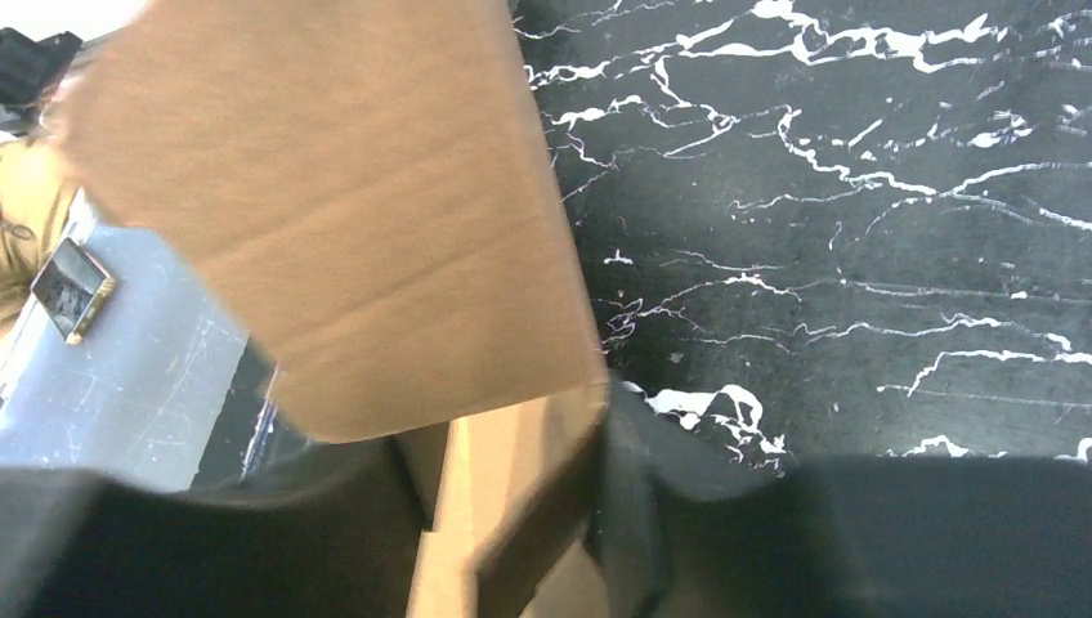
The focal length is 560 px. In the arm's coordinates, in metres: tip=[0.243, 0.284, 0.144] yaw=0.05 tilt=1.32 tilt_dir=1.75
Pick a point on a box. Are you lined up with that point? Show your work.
Box: pixel (308, 134)
Where the gripper would land, going straight down: (652, 451)
Offset right in the picture ≈ 0.026 m (measured parallel to the ground, though from here the point appears left of the landing spot)
Offset up in the picture ≈ -0.002 m
Picture right, in the arm's axes = (cos(yaw), sin(yaw)) = (cos(0.05), sin(0.05)) = (0.999, 0.050)
Picture up, in the arm's axes = (-sin(yaw), cos(yaw)) = (-0.050, 0.999)
Move = offset right * picture right + offset up * picture up = 0.026 * (0.999, 0.050) + (-0.002) * (-0.050, 0.999) = (0.026, -0.001) m
Goal = tip + move = (0.243, 0.284) + (0.026, -0.001) = (0.269, 0.283) m
Distance to move = sqrt(0.026^2 + (-0.001)^2) = 0.026 m
Lined up (within 0.02 m)? 0.026 >= 0.02, so no
